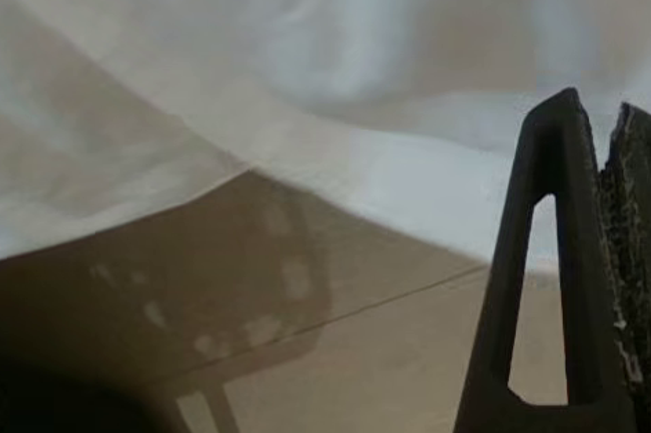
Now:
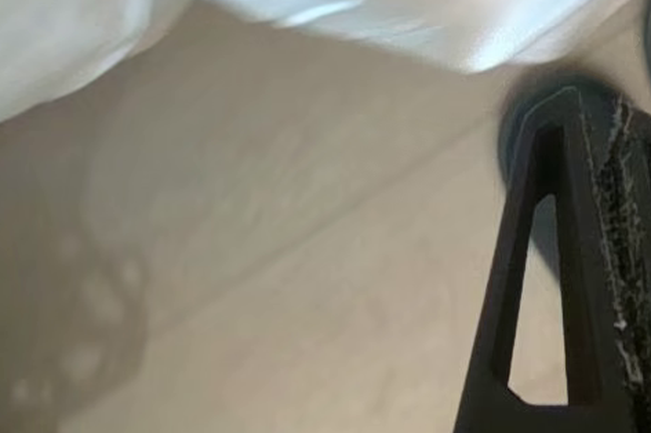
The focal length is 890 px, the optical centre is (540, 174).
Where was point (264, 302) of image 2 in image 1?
[436, 315]
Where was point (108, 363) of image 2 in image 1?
[284, 336]
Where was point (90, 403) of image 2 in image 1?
[259, 367]
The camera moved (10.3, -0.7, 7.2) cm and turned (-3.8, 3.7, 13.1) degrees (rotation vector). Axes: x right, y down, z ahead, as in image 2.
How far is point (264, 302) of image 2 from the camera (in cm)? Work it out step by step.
Same point in image 1: (436, 315)
Lens distortion: small
Without the rotation = (436, 315) rotated by (3.8, -3.7, -13.1) degrees = (407, 283)
Shift in x = 407 - 264 = 143 px
Pixels from centre = 407 - 540 = -133 px
Depth = (focal length · move right - pixels from centre · move ahead) / shift = (890 · 10.3 - (-133) · 7.2) / 143 = (9167 - (-957.6)) / 143 = 10124.6 / 143 = 70.8 cm
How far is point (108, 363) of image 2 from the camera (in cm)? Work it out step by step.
Same point in image 1: (284, 336)
Lens distortion: small
Without the rotation = (284, 336) rotated by (3.8, -3.7, -13.1) degrees = (262, 339)
Shift in x = 262 - 108 = 154 px
Pixels from centre = 262 - 540 = -278 px
Depth = (focal length · move right - pixels from centre · move ahead) / shift = (890 · 10.3 - (-278) · 7.2) / 154 = (9167 - (-2001.6)) / 154 = 11168.6 / 154 = 72.5 cm
